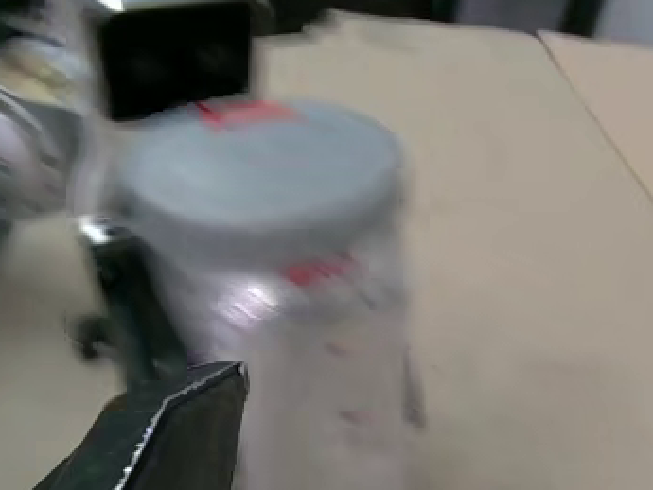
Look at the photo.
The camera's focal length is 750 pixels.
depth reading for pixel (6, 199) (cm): 29.9
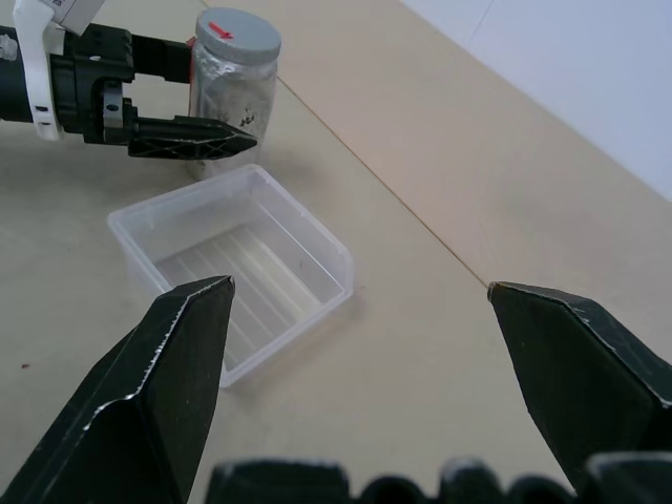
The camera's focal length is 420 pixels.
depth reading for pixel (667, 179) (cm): 54.3
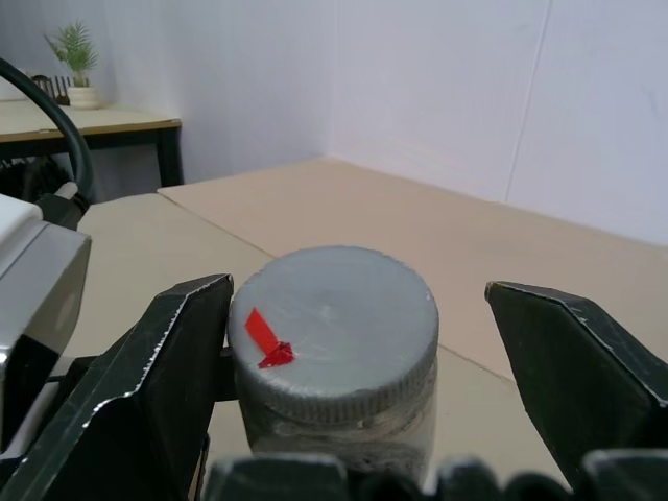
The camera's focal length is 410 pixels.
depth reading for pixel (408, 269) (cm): 9.9
